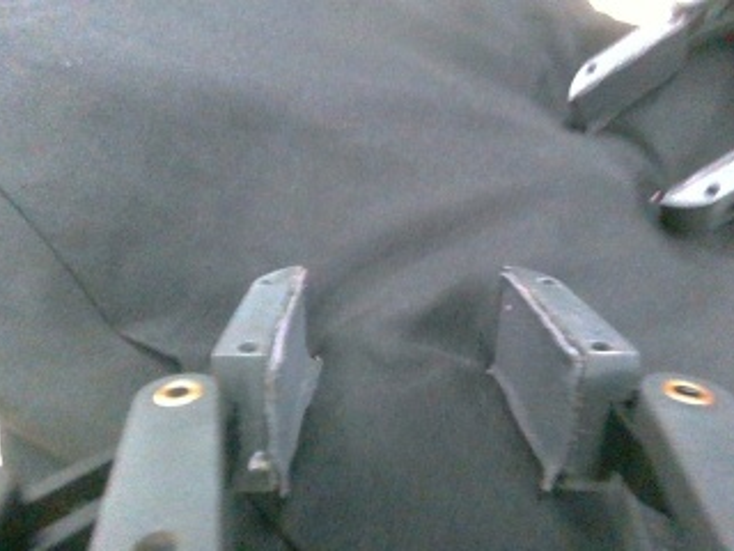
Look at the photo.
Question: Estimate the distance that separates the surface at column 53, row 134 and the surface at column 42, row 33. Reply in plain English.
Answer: It's about 5.5 cm.

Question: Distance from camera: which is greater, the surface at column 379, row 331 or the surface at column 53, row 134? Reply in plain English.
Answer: The surface at column 53, row 134 is further away.

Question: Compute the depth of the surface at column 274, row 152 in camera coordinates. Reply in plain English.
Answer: Roughly 18.6 cm from the viewpoint.

